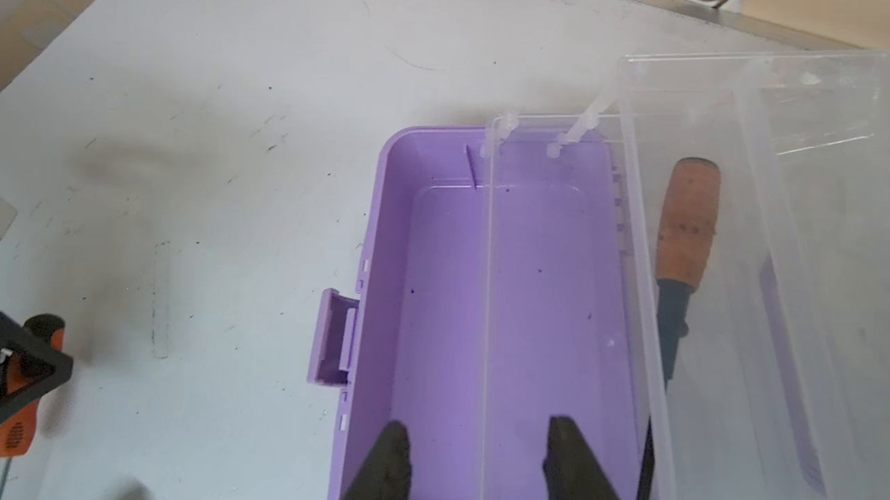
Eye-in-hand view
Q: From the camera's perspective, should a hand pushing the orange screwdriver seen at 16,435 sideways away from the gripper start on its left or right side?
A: Right
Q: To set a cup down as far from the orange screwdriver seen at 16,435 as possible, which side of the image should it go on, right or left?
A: Right
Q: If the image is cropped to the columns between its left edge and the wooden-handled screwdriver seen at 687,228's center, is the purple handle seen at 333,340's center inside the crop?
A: Yes
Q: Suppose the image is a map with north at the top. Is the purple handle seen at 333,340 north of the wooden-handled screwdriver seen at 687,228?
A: No
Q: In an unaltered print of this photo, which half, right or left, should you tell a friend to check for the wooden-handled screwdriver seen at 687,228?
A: Right
